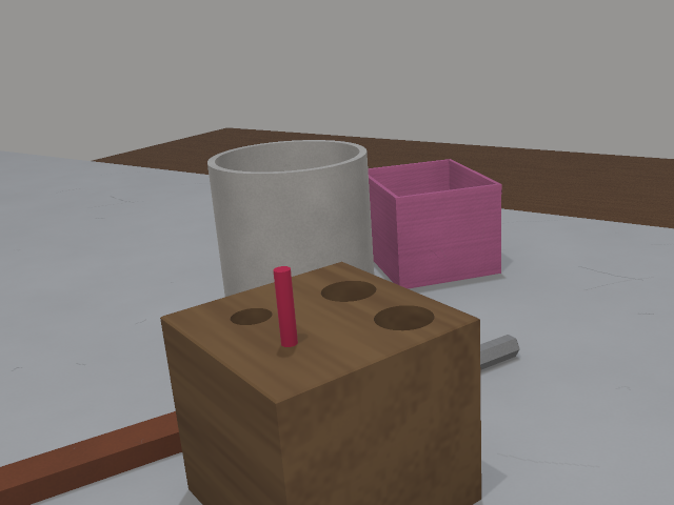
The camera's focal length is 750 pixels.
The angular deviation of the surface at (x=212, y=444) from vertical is 0 degrees.
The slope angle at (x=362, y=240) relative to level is 90 degrees.
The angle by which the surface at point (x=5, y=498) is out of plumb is 0 degrees.
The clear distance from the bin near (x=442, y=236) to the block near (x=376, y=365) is 11.5 centimetres.
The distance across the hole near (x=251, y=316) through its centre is 1.1 centimetres.
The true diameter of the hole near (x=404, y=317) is 1.6 centimetres.
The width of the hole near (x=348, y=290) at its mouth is 1.6 centimetres.
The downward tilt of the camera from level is 19 degrees.
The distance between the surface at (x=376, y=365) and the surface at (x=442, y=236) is 19.6 centimetres.
